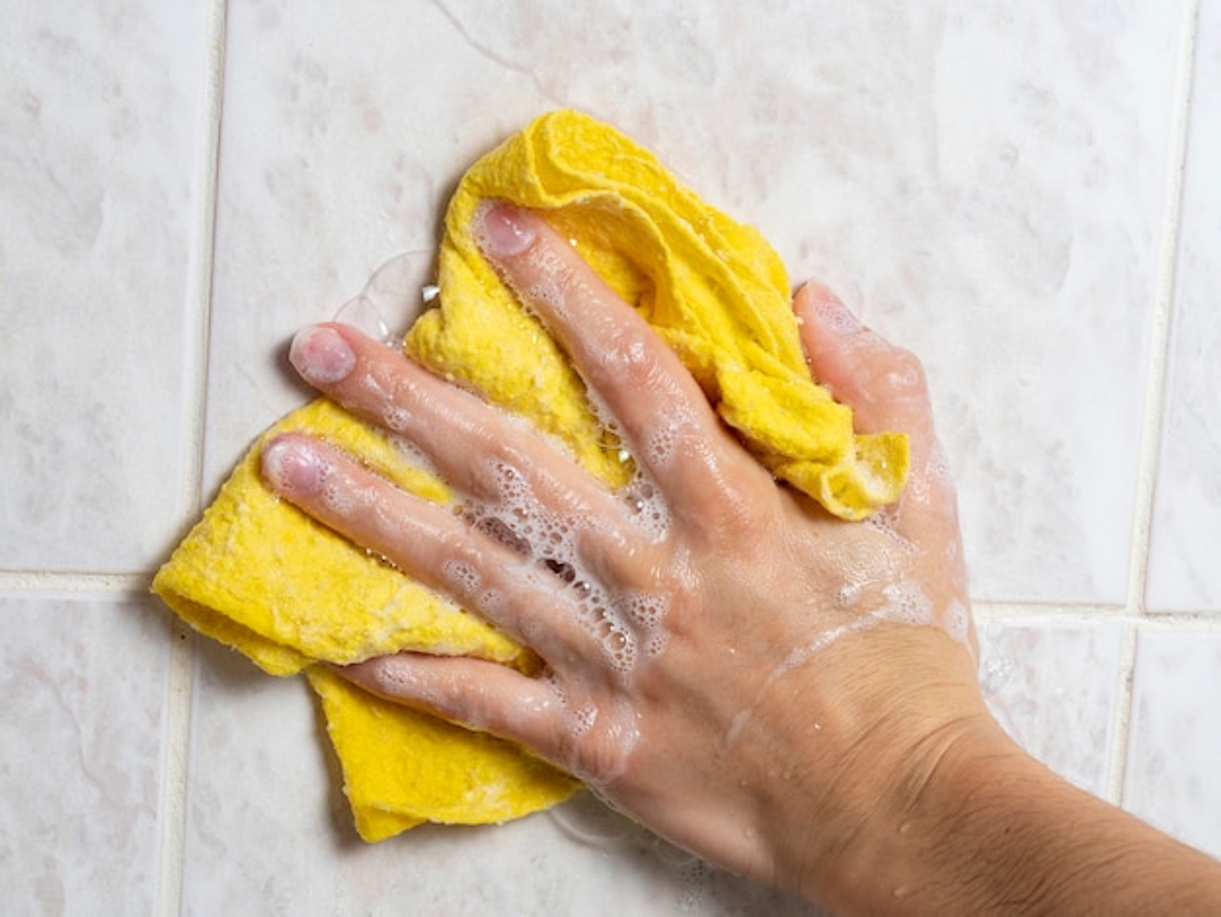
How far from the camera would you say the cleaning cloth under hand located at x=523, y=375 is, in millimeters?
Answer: That's 441 mm.
